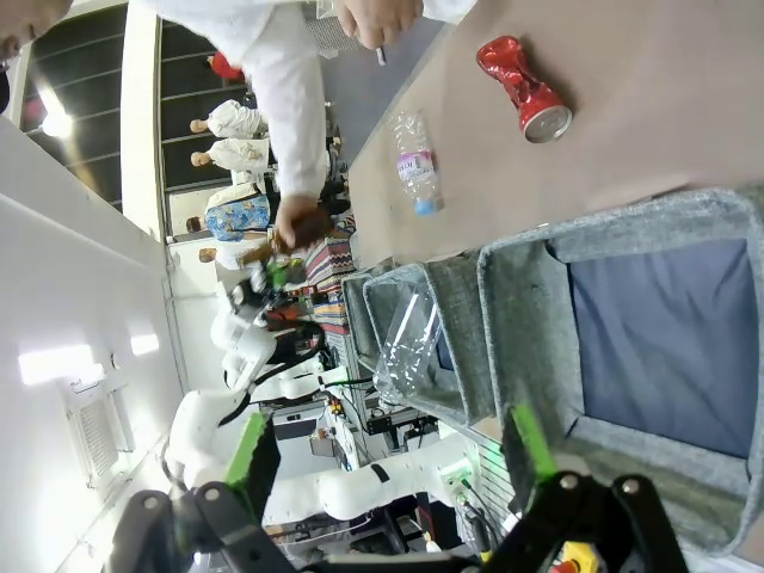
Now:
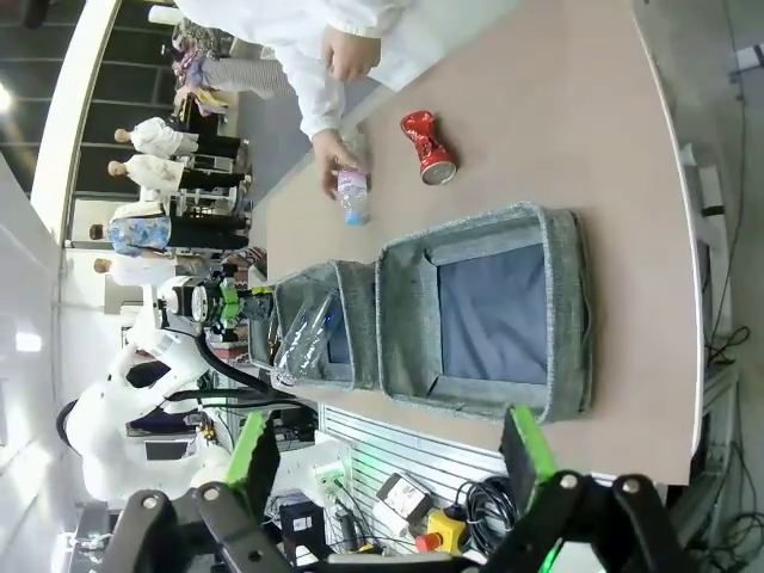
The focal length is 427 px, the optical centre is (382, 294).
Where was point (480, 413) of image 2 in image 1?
hidden
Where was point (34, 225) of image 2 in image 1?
[128, 231]
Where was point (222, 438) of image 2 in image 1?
[349, 413]
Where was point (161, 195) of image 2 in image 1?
[253, 174]
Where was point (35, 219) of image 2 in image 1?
[128, 226]
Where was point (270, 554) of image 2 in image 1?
on the gripper
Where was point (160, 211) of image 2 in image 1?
[255, 192]
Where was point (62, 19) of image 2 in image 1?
[109, 33]
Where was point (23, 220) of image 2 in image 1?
[115, 230]
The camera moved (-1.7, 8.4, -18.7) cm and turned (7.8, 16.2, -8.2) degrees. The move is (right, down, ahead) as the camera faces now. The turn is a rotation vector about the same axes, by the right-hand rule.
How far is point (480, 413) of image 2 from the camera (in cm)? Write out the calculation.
In image 1: hidden, so can't triangulate
Depth ≈ 45.2 cm
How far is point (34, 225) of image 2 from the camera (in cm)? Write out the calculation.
In image 1: (128, 231)
Lens distortion: too large to triangulate
Depth ≈ 363.6 cm
